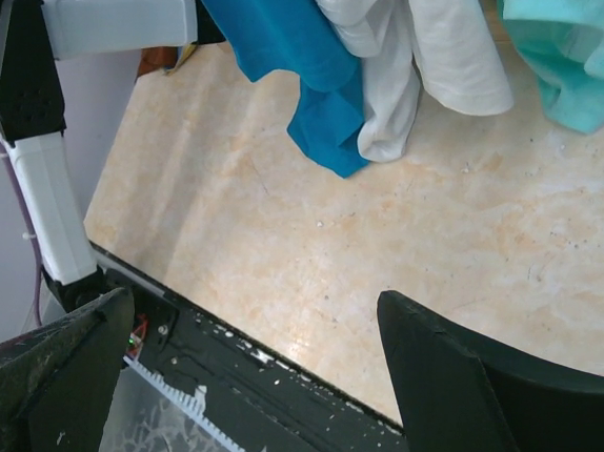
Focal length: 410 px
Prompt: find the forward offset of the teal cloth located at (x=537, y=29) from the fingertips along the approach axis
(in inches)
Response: Roughly 11.4 inches.

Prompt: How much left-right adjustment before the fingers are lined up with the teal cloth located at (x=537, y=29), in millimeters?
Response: Probably 242 millimeters to the right.

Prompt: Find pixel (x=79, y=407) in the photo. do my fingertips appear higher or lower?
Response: The fingertips are higher in the photo.

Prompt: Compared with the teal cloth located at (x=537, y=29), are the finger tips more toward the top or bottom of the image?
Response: The finger tips are nearer the bottom of the image than the teal cloth located at (x=537, y=29).

